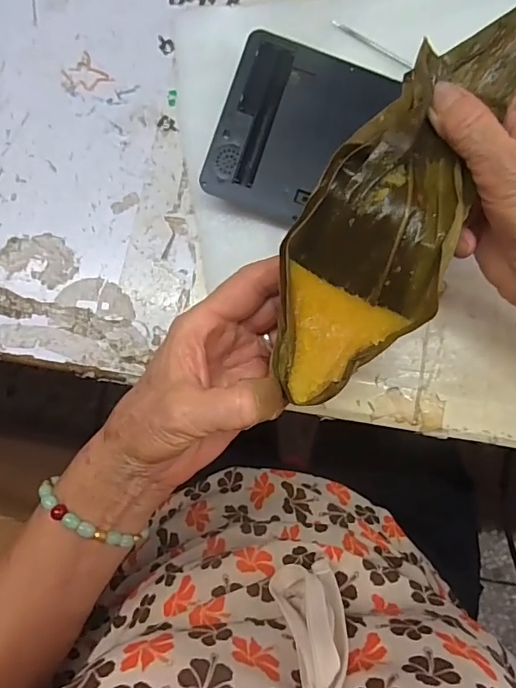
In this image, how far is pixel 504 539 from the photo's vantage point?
1001 millimetres

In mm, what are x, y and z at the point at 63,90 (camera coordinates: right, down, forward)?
(-130, -171, 341)

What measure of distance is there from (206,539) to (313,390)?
20.5 centimetres

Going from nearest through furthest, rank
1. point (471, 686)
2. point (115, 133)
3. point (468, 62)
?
point (471, 686) < point (468, 62) < point (115, 133)

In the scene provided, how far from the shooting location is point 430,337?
29.9cm

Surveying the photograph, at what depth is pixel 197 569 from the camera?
313mm

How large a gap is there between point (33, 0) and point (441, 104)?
11.73 inches

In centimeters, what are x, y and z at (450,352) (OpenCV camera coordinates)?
(12.1, 0.5, 29.7)

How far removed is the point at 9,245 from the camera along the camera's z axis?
0.33m

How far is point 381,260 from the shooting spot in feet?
0.74

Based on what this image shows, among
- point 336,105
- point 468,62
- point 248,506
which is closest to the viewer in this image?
point 468,62

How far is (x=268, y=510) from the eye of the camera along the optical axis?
0.38 meters

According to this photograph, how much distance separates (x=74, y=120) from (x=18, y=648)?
1.054 ft

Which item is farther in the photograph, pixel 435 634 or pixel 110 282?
pixel 110 282

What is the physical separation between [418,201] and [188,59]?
20.4 centimetres

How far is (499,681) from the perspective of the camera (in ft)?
0.69

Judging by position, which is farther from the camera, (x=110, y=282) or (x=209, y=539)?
(x=209, y=539)

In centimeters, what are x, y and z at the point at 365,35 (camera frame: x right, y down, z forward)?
(7.2, -20.3, 31.9)

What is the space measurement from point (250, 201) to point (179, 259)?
60mm

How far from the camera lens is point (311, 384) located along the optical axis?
0.21 meters

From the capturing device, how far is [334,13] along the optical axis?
32.7cm

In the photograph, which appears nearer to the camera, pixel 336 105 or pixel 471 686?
pixel 471 686

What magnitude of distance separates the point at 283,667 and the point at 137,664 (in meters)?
0.07
